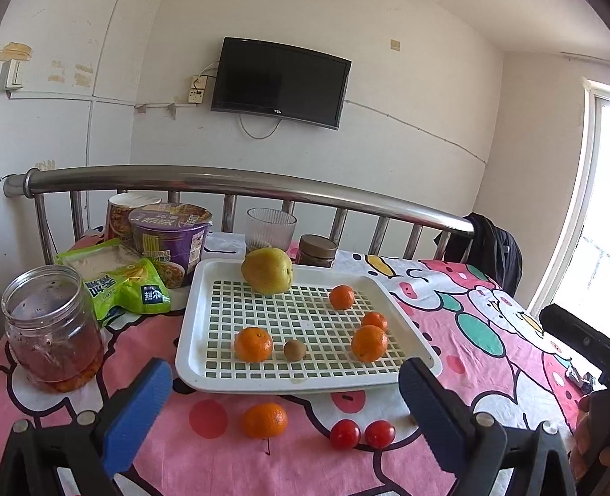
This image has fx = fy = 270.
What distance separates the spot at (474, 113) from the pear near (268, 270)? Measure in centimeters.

About 229.5 cm

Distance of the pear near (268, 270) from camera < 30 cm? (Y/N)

N

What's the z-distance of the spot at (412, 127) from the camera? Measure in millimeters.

About 1701 mm

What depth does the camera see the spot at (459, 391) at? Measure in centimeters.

About 30.3 cm

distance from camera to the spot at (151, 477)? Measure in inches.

About 5.2 in

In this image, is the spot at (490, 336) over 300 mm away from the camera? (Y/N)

Y

